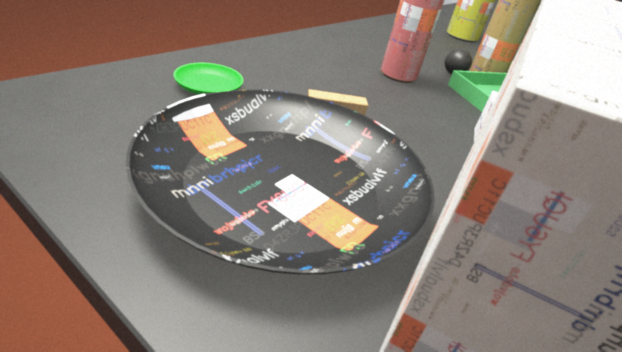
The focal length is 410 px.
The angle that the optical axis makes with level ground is 35 deg.
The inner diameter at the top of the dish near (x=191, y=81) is 7 centimetres.
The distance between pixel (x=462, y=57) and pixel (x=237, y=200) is 45 centimetres.
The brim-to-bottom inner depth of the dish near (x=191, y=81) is 1 centimetre.
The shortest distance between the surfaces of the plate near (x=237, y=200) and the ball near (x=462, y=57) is 28 centimetres.
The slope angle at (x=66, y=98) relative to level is 0 deg.
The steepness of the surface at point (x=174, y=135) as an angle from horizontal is 32 deg.
